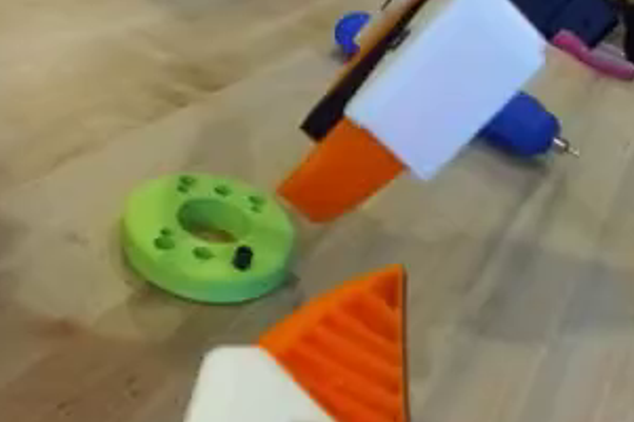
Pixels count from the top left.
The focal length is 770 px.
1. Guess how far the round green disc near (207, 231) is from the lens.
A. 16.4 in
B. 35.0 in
A. 16.4 in
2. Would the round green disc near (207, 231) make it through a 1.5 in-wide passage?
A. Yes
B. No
B. No
